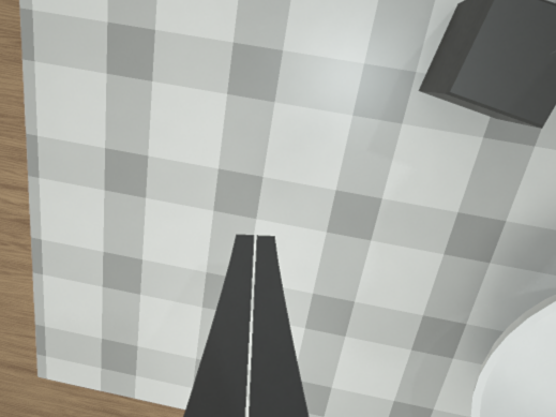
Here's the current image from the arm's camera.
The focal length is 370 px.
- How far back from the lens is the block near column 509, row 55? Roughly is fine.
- 99 millimeters
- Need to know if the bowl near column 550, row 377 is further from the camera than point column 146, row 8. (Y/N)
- Y
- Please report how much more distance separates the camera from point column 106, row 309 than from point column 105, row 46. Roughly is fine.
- 39 millimeters
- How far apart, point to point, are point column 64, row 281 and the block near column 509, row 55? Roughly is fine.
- 190 millimeters
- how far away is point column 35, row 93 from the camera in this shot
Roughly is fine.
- 142 millimeters
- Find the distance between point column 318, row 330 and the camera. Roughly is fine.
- 166 millimeters
